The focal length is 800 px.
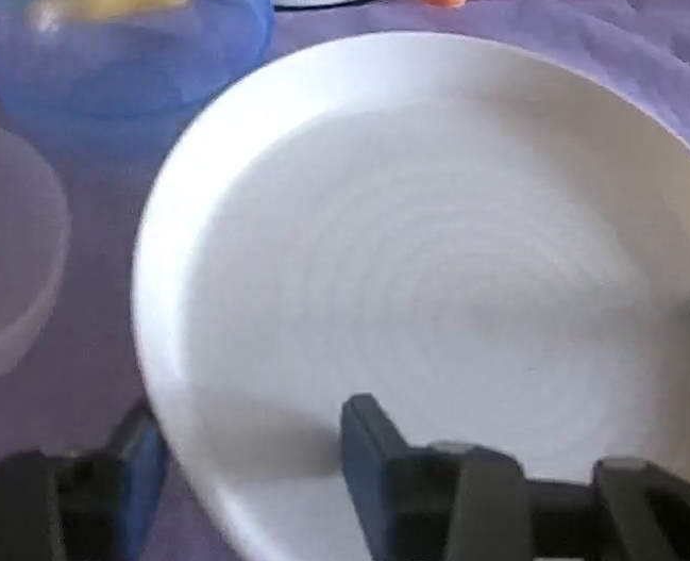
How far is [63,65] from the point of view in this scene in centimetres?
28.9

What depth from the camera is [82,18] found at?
30.2 cm

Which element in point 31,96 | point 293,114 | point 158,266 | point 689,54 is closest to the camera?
point 158,266

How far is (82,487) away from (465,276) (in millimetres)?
111

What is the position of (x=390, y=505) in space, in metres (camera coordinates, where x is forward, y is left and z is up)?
(0.108, -0.007, -0.032)

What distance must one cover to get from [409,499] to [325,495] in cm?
5.6

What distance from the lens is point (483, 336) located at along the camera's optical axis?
0.598 feet

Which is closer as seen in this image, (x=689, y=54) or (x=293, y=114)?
(x=293, y=114)

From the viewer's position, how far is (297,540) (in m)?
0.15

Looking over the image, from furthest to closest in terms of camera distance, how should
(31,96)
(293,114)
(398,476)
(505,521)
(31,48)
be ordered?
(31,48)
(31,96)
(293,114)
(398,476)
(505,521)

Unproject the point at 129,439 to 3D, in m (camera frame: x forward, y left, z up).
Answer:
(0.120, 0.034, -0.025)

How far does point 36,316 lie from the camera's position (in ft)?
0.64

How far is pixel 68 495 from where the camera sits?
0.10m

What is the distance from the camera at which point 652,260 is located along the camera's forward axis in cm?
20.0

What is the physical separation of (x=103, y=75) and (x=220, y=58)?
0.155 ft

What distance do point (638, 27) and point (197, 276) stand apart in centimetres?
30.9

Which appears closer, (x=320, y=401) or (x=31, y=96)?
(x=320, y=401)

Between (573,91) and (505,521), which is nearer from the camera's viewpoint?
(505,521)

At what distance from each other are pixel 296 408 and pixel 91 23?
0.702 ft

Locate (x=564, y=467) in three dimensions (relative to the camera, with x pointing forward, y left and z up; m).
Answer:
(0.171, -0.050, -0.043)

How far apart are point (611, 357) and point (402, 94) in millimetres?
84

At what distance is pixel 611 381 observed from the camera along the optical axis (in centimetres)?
18.4

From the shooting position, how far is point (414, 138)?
19.6 centimetres
